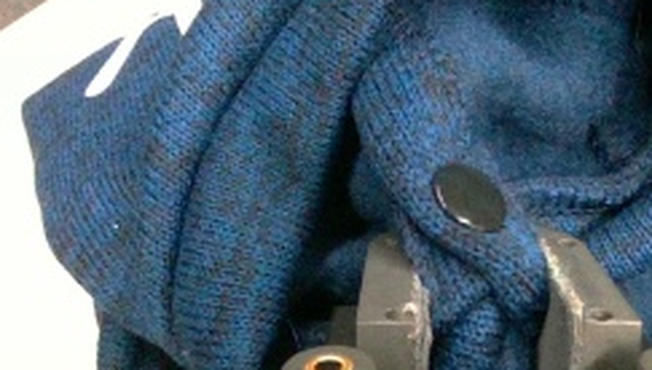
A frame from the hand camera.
Between the spot at pixel 20,167 and the spot at pixel 411,264, the one closer to the camera is the spot at pixel 411,264.
As far as I can tell, the spot at pixel 6,285 is thirty-four centimetres from the camera.
Measured from the camera, the spot at pixel 315,52 is nine centimetres away.
The depth of the spot at pixel 605,226 is nine centimetres.
Between the spot at pixel 1,309 and the spot at pixel 495,349, the nearer to the camera turns out to be the spot at pixel 495,349.
Measured point to point, the spot at pixel 20,167 and the spot at pixel 315,52 are thirty-four centimetres apart.
